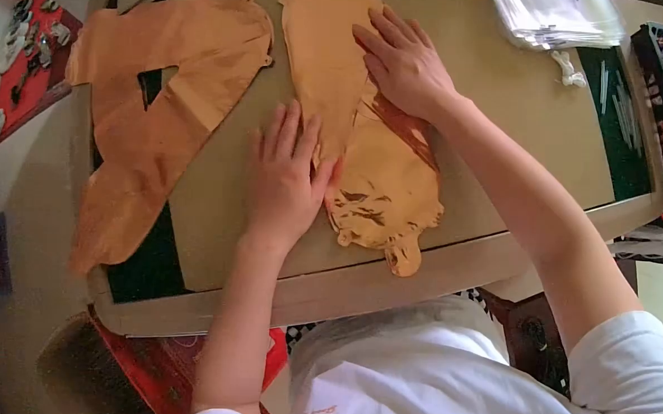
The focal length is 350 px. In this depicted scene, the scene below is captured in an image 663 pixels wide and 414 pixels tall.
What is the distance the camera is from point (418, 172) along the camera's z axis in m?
0.379

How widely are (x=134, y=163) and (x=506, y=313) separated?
87.1 centimetres

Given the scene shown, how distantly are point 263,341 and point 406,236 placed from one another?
197 mm

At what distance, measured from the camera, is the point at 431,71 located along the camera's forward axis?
1.146ft

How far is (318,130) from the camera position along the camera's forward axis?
384mm

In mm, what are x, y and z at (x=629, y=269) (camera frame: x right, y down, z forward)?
(801, 177, 666)

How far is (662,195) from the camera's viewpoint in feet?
1.197

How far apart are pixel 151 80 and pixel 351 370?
0.440m

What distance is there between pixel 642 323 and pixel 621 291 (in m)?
0.041

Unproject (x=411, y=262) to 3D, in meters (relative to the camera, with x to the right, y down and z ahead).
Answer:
(0.088, 0.063, 0.376)

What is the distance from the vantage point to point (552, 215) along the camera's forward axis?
0.870 ft

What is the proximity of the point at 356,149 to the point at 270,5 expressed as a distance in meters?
0.230

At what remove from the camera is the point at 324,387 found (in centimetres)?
32.7

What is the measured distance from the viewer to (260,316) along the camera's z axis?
33.8cm

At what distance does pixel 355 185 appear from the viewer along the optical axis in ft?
1.266

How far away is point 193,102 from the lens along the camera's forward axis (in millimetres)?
391

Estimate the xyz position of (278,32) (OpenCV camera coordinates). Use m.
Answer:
(-0.075, -0.218, 0.394)
